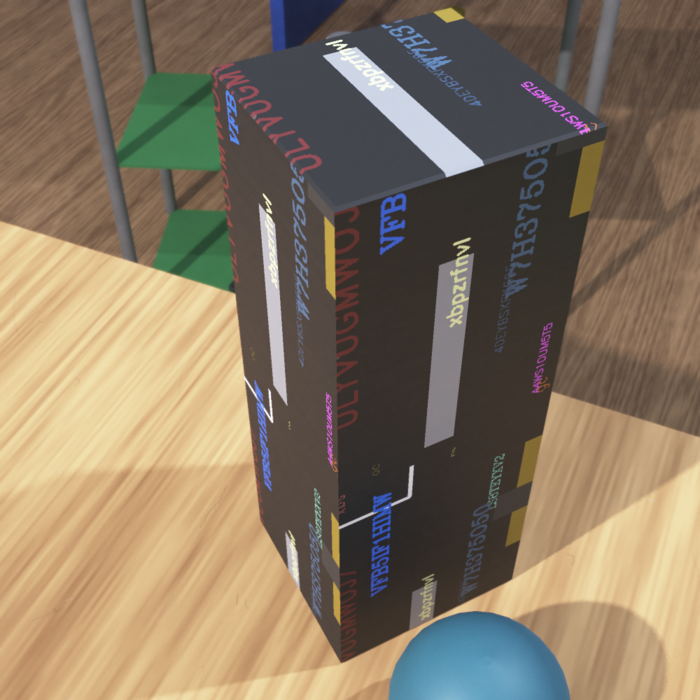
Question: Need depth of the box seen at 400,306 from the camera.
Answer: In this image, the depth of the box seen at 400,306 is roughly 23.7 cm.

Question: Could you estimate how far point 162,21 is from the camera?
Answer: The estimated depth of point 162,21 from the camera is 237.7 cm.

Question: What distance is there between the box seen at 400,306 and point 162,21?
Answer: The distance separating the box seen at 400,306 and point 162,21 is roughly 232.8 cm.

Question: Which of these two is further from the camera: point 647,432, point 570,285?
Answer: Seen from the camera, of point 647,432 and point 570,285 the further one is point 647,432.

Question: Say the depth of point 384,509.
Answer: From where the picture was taken, point 384,509 is about 29.3 cm away.

